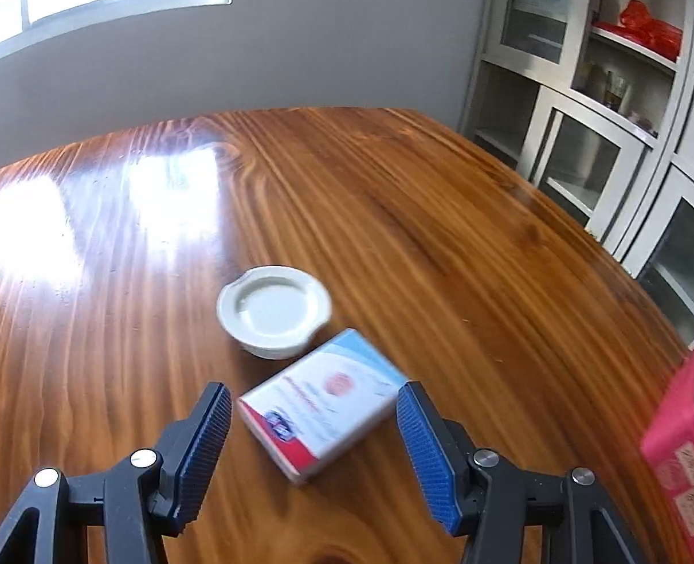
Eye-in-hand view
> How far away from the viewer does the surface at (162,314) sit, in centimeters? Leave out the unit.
21.2
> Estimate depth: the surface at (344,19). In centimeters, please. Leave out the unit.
92.4
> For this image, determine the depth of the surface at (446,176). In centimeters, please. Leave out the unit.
43.4
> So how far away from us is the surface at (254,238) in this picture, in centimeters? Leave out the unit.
28.3
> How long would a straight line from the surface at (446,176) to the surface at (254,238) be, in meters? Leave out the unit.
0.276
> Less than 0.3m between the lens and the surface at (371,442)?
yes
